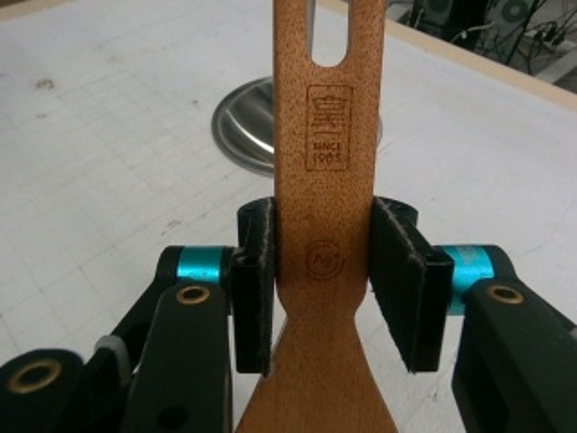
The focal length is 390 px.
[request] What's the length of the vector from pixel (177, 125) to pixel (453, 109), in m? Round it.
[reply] 0.25 meters
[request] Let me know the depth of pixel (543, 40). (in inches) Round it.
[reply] 70 inches
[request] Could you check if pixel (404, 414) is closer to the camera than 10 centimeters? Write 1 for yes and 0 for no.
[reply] 0
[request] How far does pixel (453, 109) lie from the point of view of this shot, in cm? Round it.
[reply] 36 centimeters
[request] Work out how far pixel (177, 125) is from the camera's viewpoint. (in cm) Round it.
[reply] 34 centimeters
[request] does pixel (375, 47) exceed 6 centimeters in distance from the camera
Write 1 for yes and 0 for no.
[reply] 1
